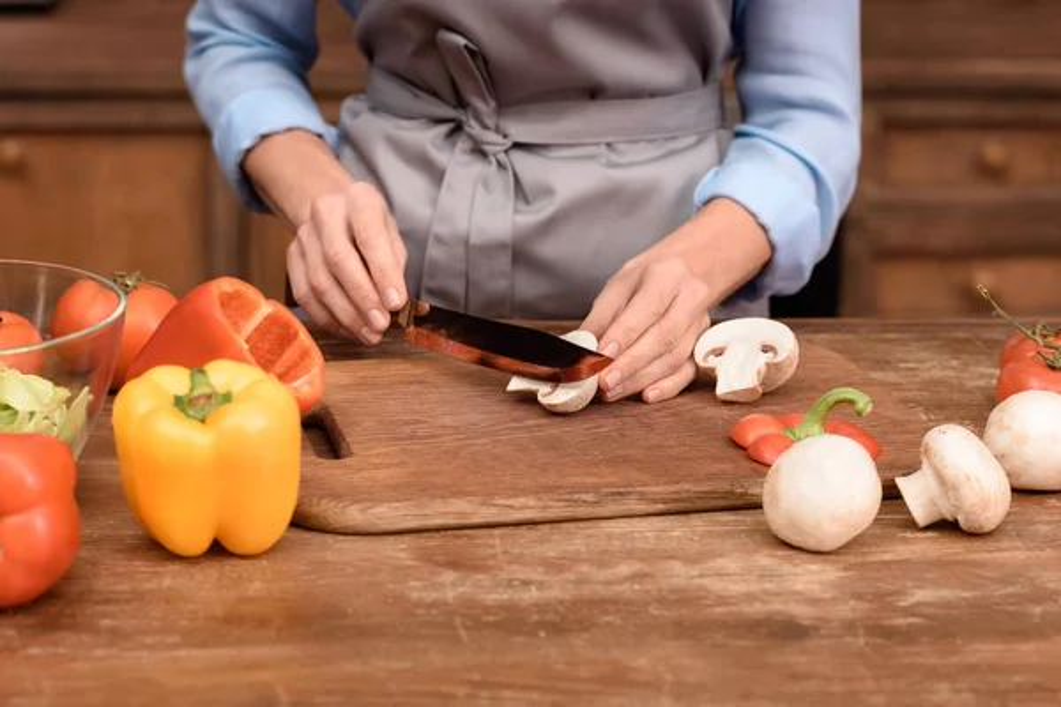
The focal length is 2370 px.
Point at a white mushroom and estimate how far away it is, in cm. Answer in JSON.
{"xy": [821, 494], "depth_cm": 118.9}
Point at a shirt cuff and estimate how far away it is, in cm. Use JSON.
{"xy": [775, 220], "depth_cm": 150.7}
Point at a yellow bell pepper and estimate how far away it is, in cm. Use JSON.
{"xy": [209, 456], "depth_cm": 117.2}
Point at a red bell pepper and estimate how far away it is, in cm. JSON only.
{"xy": [236, 338], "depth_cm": 133.1}
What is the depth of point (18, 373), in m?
1.175
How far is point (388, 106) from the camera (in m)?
1.634
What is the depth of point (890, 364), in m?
1.494
